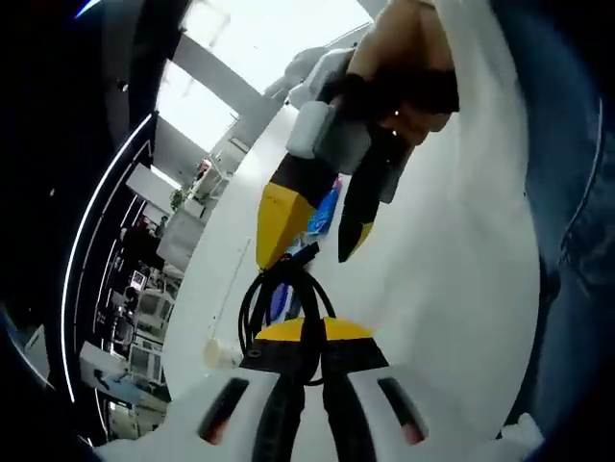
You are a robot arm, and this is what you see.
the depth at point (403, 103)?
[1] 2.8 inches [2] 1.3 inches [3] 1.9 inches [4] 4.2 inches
4
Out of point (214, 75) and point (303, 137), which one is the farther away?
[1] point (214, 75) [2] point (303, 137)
1
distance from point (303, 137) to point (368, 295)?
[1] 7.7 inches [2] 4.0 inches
1
